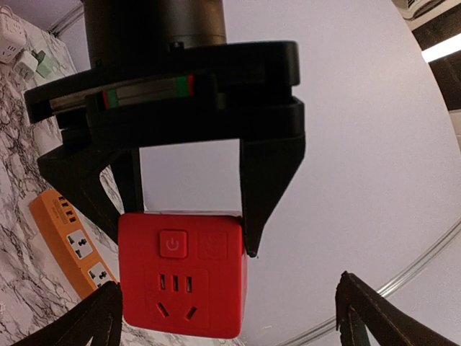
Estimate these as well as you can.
Q: With pixel x growing to the right, is the x of the orange power strip minus the x of the red cube plug positive or negative?
A: Negative
Q: Which would be the incorrect pick if the instruction was 'take the one on the left in this view', the orange power strip or the red cube plug?
A: The red cube plug
Q: If someone wrongly assumed the orange power strip and the red cube plug were equally far from the camera, would they underestimate or overestimate how big the orange power strip is compared with the red cube plug?
A: Underestimate
Q: If this photo were converted to a disparity image with closer points shown lighter, which would be lighter, the orange power strip or the red cube plug?
A: The red cube plug
